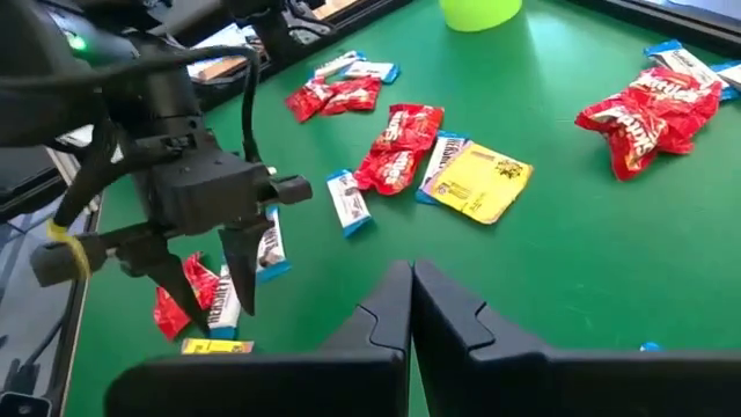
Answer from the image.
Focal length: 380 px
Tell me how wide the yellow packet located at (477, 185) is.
0.072 meters
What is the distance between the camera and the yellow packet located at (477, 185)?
0.348 meters
